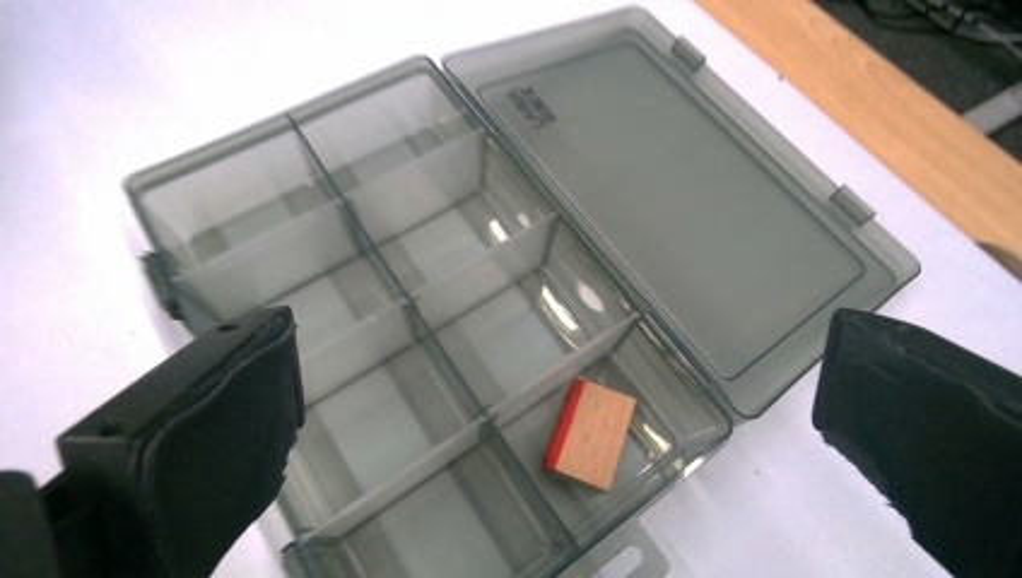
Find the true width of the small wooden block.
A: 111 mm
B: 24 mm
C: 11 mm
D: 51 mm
B
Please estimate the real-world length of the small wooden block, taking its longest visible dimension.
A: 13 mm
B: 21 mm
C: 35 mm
C
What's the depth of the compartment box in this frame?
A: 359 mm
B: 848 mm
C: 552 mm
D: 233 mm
D
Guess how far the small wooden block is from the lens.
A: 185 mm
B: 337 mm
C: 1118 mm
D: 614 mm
A
